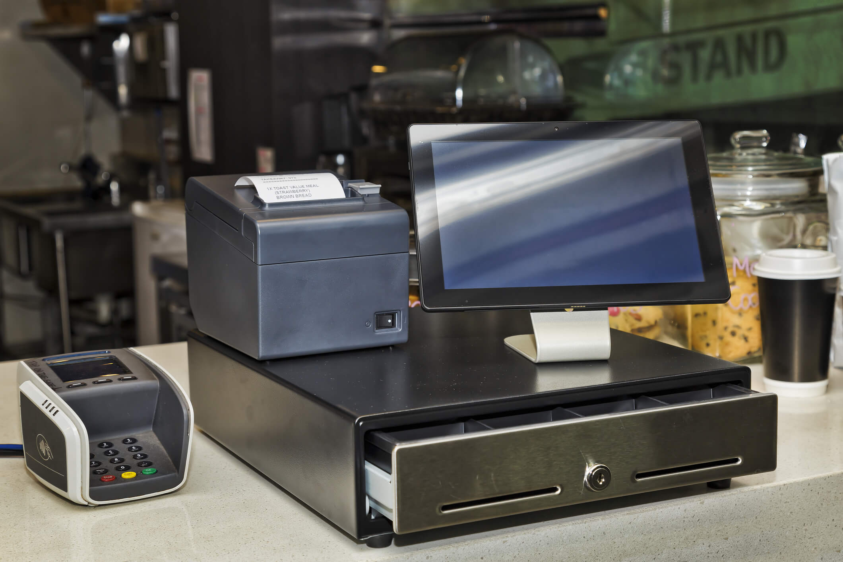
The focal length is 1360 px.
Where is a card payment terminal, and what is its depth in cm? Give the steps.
Pixel: (103, 425)
Endpoints: (19, 395), (188, 456)
Apparent size = √((188 - 19)² + (456 - 395)²) = 180 px
Physical size ≈ 16.3 cm
Distance = focal length × physical size / apparent size = 1360 × 16.3 / 180 = 123.2 cm
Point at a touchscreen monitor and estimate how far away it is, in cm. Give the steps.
Pixel: (566, 215)
Endpoints: (416, 210), (715, 220)
Apparent size = √((715 - 416)² + (220 - 210)²) = 299 px
Physical size ≈ 28.1 cm
Distance = focal length × physical size / apparent size = 1360 × 28.1 / 299 = 127.8 cm
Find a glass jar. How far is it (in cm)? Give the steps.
Pixel: (751, 231)
Endpoints: (711, 354), (783, 153)
Apparent size = √((783 - 711)² + (354 - 153)²) = 214 px
Physical size ≈ 25.2 cm
Distance = focal length × physical size / apparent size = 1360 × 25.2 / 214 = 160.1 cm
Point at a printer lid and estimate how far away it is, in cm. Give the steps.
Pixel: (297, 221)
Endpoints: (186, 209), (407, 234)
Apparent size = √((407 - 186)² + (234 - 209)²) = 222 px
Physical size ≈ 20.5 cm
Distance = focal length × physical size / apparent size = 1360 × 20.5 / 222 = 125.6 cm
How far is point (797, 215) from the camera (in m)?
1.628
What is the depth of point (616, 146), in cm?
130.8
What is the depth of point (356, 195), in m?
1.315
